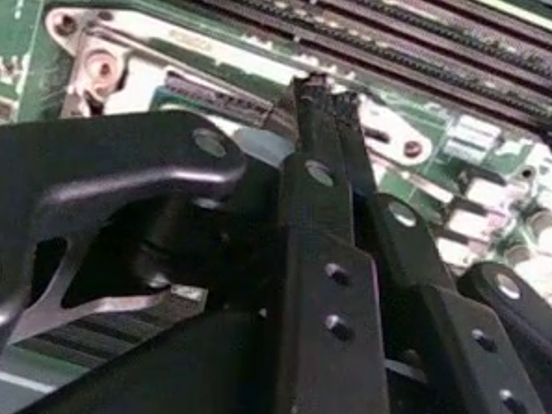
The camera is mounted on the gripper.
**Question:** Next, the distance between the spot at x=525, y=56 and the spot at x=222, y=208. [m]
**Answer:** 0.105 m

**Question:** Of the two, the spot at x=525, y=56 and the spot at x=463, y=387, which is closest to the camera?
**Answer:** the spot at x=463, y=387

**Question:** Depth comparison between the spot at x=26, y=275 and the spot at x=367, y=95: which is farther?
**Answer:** the spot at x=367, y=95

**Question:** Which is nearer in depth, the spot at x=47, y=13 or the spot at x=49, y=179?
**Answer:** the spot at x=49, y=179

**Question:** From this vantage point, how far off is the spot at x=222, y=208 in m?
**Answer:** 0.110 m

